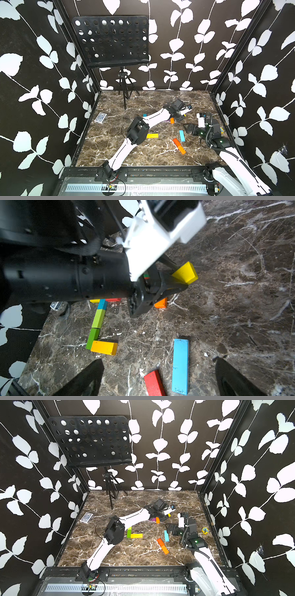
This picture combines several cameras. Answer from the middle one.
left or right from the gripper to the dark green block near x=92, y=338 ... left
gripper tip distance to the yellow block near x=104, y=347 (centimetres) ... 27.2
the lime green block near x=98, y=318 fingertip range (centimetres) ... 33.5
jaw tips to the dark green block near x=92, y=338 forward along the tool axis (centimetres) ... 19.9
